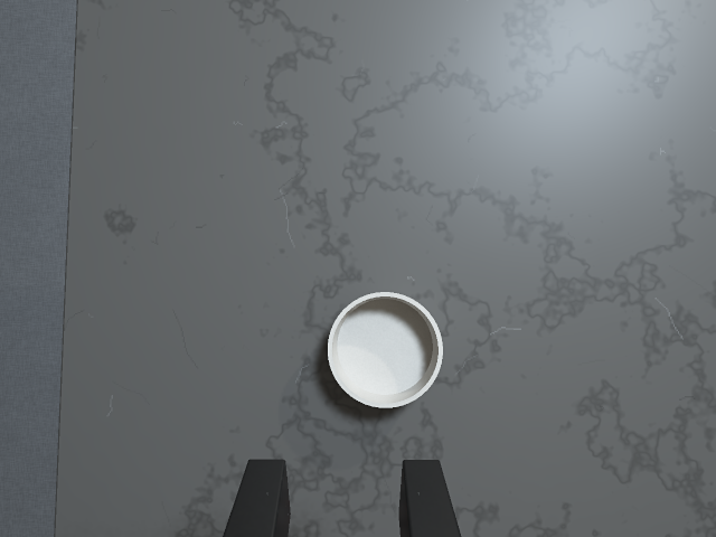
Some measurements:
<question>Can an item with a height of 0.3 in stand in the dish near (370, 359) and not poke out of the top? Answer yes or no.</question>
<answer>Yes</answer>
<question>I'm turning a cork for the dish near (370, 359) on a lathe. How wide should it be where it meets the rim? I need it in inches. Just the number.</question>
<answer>1.8</answer>
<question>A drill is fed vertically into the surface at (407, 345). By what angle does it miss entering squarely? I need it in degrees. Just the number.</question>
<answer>0</answer>
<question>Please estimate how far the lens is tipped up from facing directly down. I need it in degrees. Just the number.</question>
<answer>4</answer>
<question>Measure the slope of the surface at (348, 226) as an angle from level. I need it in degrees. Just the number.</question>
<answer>0</answer>
